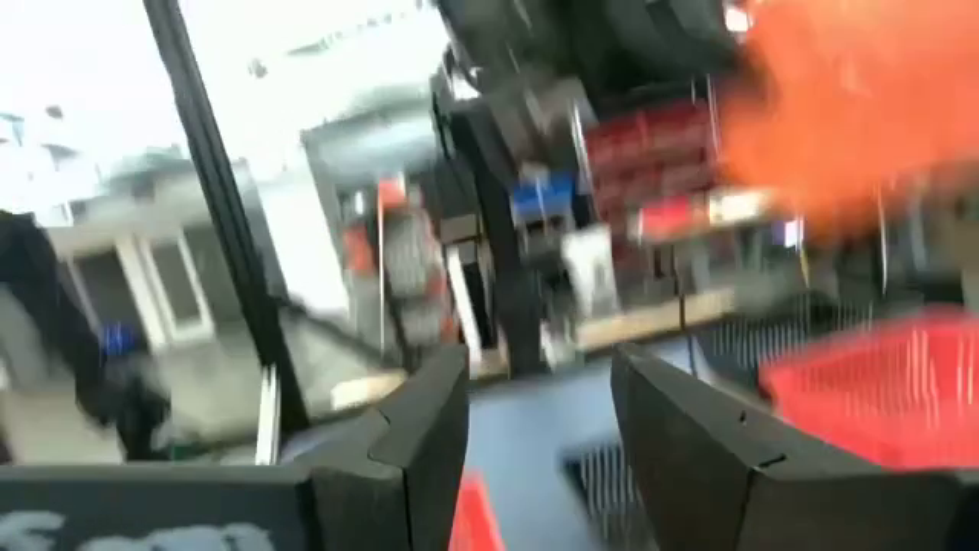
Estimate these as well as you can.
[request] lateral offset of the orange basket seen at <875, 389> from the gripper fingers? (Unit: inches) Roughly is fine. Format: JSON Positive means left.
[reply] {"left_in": -11}
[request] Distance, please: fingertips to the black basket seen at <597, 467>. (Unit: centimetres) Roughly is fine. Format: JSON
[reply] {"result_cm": 33}
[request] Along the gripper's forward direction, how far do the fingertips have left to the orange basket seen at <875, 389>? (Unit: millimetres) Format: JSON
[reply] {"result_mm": 219}
